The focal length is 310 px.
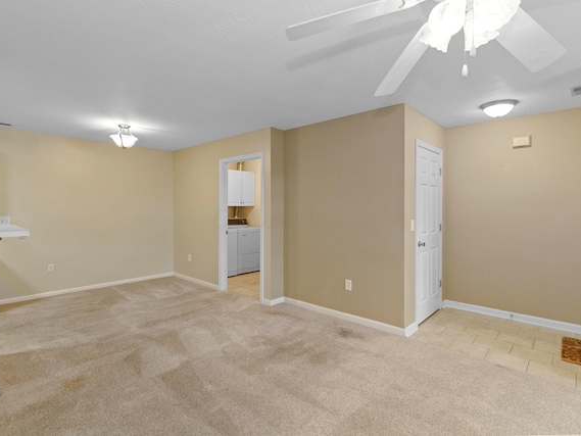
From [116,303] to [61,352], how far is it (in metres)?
1.43

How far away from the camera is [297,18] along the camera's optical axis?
175cm

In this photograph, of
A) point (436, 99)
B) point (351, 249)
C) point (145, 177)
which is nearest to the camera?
point (436, 99)

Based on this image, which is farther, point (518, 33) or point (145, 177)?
point (145, 177)

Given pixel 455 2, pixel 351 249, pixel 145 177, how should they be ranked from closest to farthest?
1. pixel 455 2
2. pixel 351 249
3. pixel 145 177

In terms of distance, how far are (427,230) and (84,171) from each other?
198 inches

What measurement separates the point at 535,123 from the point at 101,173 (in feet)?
19.5

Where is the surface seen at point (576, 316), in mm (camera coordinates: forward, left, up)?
(3344, -2990, -1030)

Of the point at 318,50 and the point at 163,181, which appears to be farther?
the point at 163,181

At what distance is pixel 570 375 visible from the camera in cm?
250

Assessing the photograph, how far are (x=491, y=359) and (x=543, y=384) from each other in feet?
1.33

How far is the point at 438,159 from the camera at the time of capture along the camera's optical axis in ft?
13.0

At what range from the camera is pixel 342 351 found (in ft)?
9.19

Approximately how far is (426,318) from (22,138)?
229 inches

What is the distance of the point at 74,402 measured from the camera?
1985 millimetres

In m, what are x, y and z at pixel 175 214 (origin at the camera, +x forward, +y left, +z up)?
(5.75, 2.21, 0.06)

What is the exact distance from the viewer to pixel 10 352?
2626 mm

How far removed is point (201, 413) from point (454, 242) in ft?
11.9

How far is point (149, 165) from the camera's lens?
5437mm

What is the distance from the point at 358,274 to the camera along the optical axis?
3.53m

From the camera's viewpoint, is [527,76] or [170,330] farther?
[170,330]

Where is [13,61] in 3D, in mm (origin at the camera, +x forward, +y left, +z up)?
(2168, 2039, 1149)

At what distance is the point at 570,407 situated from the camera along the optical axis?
6.85ft
